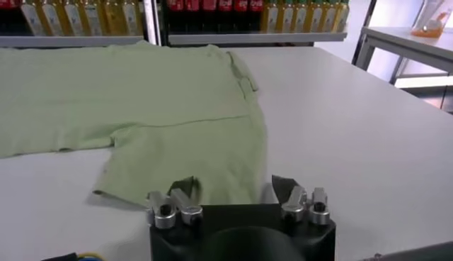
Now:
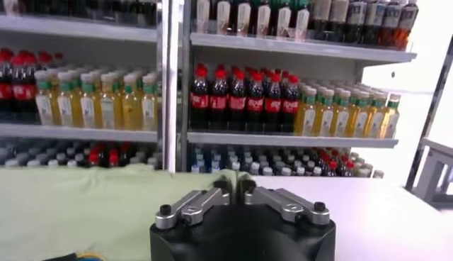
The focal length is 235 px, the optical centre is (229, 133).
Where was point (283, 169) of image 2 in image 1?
hidden
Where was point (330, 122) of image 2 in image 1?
[290, 19]
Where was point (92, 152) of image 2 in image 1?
hidden
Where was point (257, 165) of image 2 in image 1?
hidden
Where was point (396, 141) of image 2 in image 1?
[345, 34]
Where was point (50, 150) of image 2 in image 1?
hidden
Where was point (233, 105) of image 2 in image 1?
[205, 6]
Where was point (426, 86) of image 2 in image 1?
out of view
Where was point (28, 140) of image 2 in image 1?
hidden
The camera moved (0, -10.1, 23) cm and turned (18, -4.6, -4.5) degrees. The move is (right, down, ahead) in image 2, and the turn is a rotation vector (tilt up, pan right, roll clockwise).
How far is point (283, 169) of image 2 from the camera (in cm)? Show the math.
In image 1: hidden, so can't triangulate
Depth ≈ 98.0 cm
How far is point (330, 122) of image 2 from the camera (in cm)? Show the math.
In image 1: (290, 19)
Lens distortion: small
Without the rotation = (290, 19) rotated by (-18, 4.6, 4.5) degrees = (310, 104)
Disparity in x = 310 - 330 = -20 px
Pixels from centre = 310 - 229 = 81 px
Depth = (focal length · move right - pixels from centre · move ahead) / disparity = (235 · 0 - 81 · 23) / (-20) = (0 - 1863) / (-20) = -1863 / (-20) = 93.2 cm
